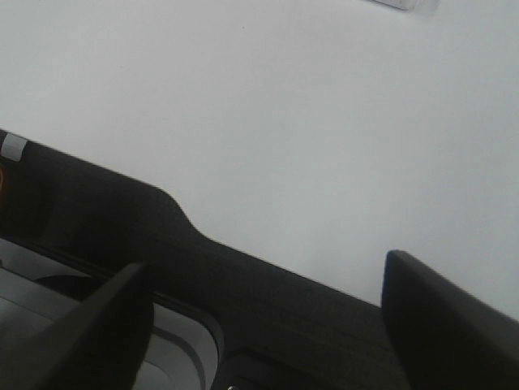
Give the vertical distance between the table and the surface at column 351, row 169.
about 0.0 centimetres

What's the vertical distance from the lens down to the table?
about 33.7 centimetres

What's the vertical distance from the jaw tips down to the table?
about 21.3 centimetres

